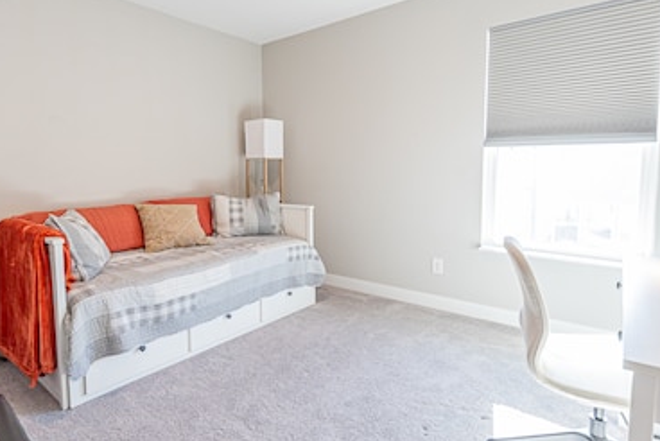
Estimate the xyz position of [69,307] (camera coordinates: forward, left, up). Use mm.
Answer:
(1887, 1286, -421)

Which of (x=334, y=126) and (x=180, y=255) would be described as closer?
(x=180, y=255)

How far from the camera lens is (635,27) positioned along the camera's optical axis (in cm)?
256

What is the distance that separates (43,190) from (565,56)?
353 cm

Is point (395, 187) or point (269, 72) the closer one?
point (395, 187)

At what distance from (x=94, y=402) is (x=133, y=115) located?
7.02 ft

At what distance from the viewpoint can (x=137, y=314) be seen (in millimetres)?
2084

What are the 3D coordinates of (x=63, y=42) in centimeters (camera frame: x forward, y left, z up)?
(261, 188, 126)

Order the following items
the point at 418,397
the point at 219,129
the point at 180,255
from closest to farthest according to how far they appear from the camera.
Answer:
the point at 418,397 < the point at 180,255 < the point at 219,129

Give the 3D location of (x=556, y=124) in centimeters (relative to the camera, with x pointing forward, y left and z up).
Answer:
(285, -142, 63)

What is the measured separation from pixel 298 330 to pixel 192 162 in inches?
72.2

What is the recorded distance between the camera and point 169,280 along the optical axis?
89.8 inches

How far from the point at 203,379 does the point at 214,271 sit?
2.05 ft

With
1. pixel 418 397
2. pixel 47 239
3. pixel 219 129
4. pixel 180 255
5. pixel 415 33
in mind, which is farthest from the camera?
pixel 219 129

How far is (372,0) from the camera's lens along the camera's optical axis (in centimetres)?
331

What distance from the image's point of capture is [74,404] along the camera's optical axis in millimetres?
1923

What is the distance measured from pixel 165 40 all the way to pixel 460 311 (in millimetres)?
3251

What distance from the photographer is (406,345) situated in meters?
2.81

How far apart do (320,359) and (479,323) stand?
51.2 inches

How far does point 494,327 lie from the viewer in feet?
10.3

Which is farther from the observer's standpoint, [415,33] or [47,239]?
[415,33]

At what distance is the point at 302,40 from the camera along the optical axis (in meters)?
3.91

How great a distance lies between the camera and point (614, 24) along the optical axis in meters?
2.61
